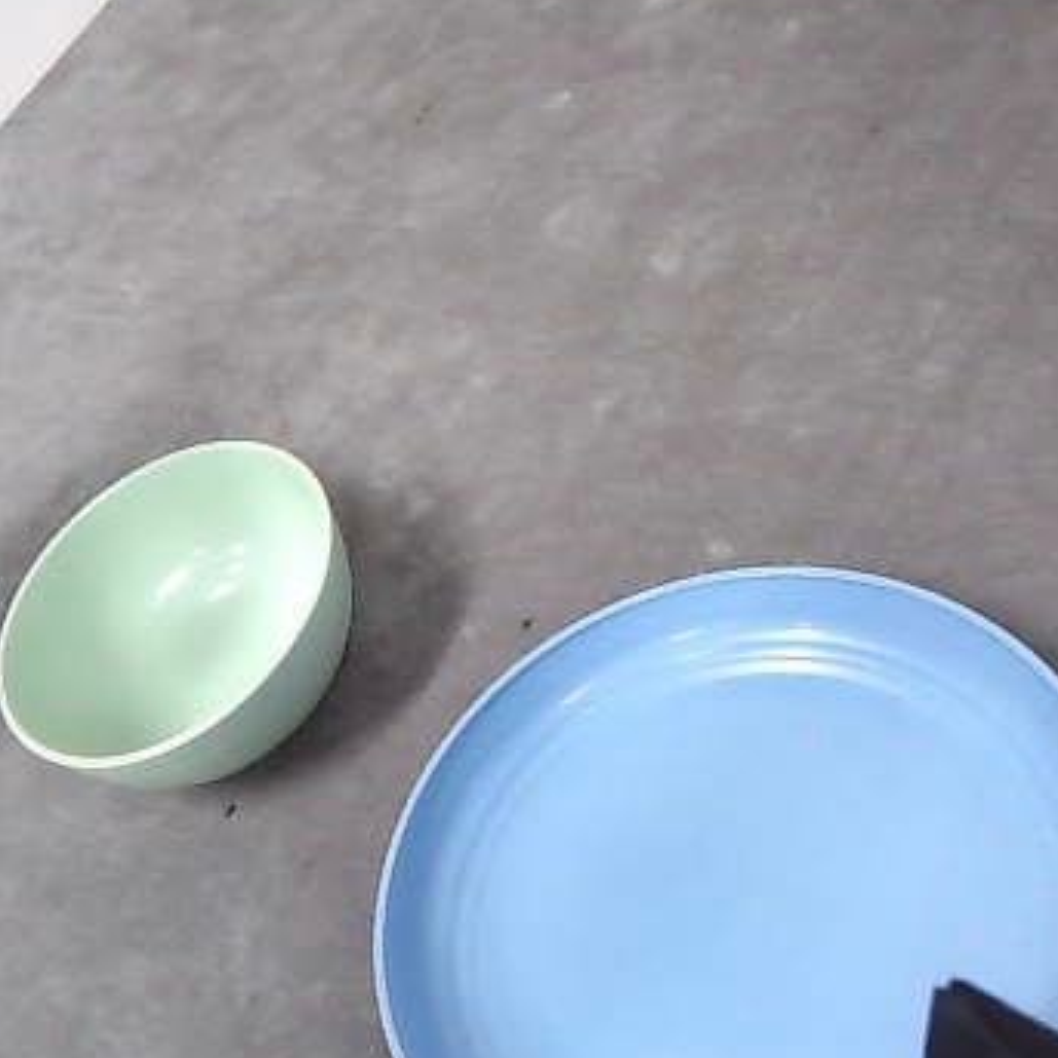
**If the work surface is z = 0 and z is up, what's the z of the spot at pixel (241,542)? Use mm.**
16 millimeters

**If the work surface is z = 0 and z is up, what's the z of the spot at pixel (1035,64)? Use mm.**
0 millimeters

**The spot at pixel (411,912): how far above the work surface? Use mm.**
20 millimeters

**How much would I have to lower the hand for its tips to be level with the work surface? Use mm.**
245 millimeters

